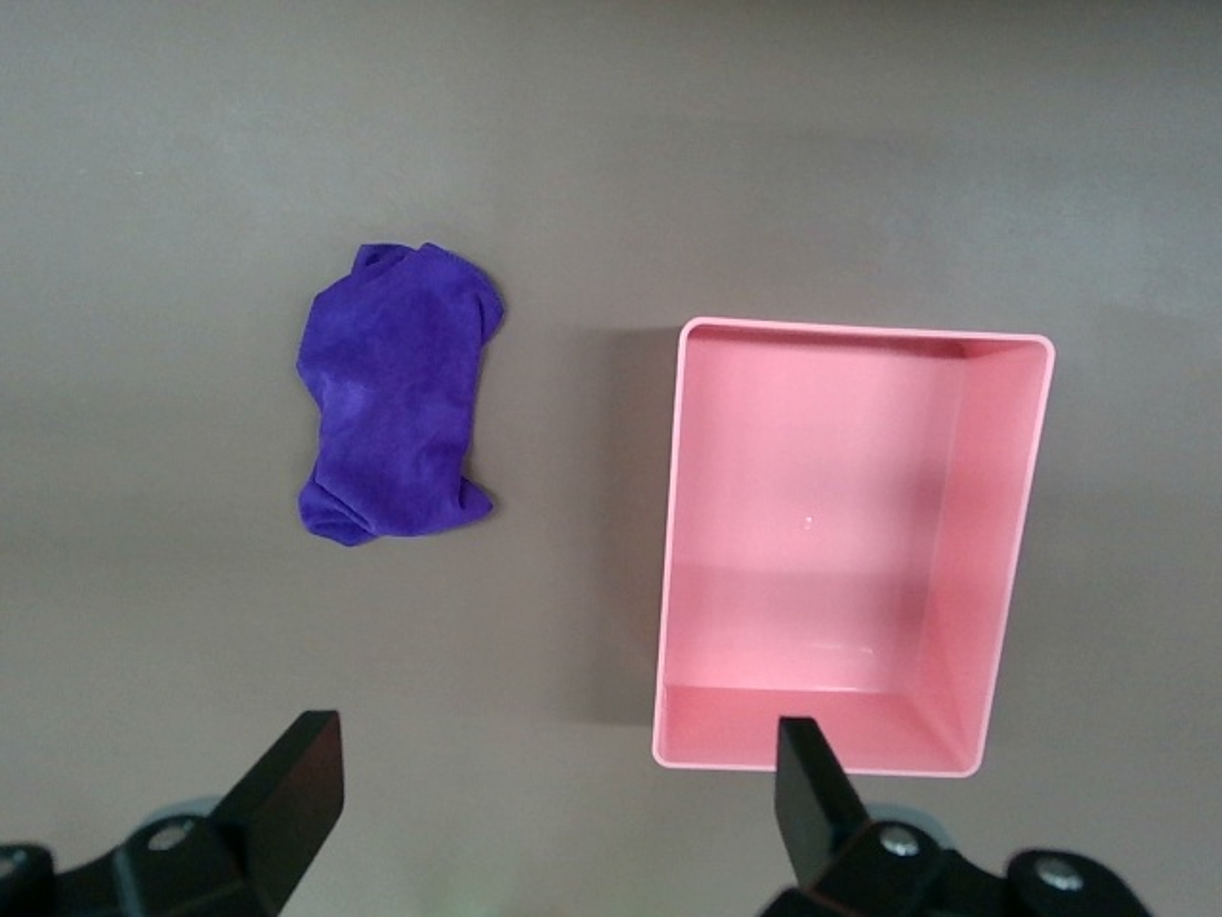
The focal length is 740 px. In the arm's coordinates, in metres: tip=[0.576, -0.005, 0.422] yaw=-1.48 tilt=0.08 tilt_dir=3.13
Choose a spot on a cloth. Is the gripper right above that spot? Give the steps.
Cloth: pixel (396, 335)
Where the gripper would land: (600, 432)
Offset right in the picture ≈ -0.149 m
Offset up in the picture ≈ 0.078 m
Picture right, in the arm's axes = (cos(yaw), sin(yaw)) = (cos(-1.48), sin(-1.48)) = (0.091, -0.996)
Picture up, in the arm's axes = (-sin(yaw), cos(yaw)) = (0.996, 0.091)
Move = offset right × picture right + offset up × picture up = -0.149 × (0.091, -0.996) + 0.078 × (0.996, 0.091) = (0.064, 0.156) m
New position = tip + move = (0.576, -0.005) + (0.064, 0.156) = (0.640, 0.151) m
Length of the move = √(0.064² + 0.156²) = 0.169 m
Lined up (within 0.02 m)? 0.169 ≥ 0.02, so no
